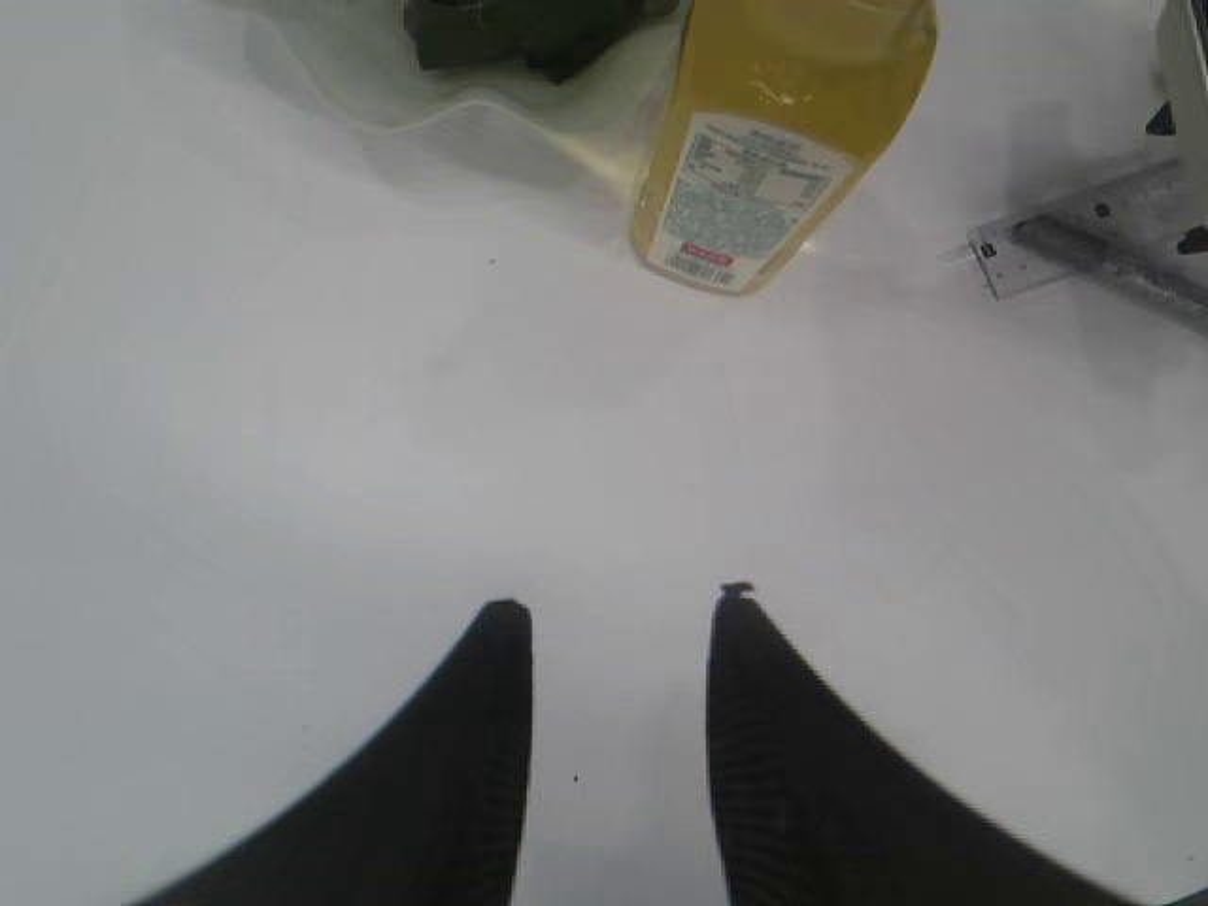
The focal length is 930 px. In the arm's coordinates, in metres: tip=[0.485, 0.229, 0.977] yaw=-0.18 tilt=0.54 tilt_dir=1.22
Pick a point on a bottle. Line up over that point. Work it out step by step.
Bottle: at (795, 93)
Going straight down, the gripper lands at: (554, 606)
Offset right in the image: about 0.049 m
Offset up in the image: about 0.124 m
Image right, in the arm's axes = (cos(yaw), sin(yaw)) = (cos(-0.18), sin(-0.18)) = (0.984, -0.179)
Image up, in the arm's axes = (-sin(yaw), cos(yaw)) = (0.179, 0.984)
Move = offset right * image right + offset up * image up = 0.049 * (0.984, -0.179) + 0.124 * (0.179, 0.984) = (0.070, 0.113) m
New position = tip + move = (0.485, 0.229) + (0.070, 0.113) = (0.555, 0.342) m
Distance to move = sqrt(0.070^2 + 0.113^2) = 0.133 m
Lined up to begin with (within 0.02 m)? 0.133 >= 0.02, so no
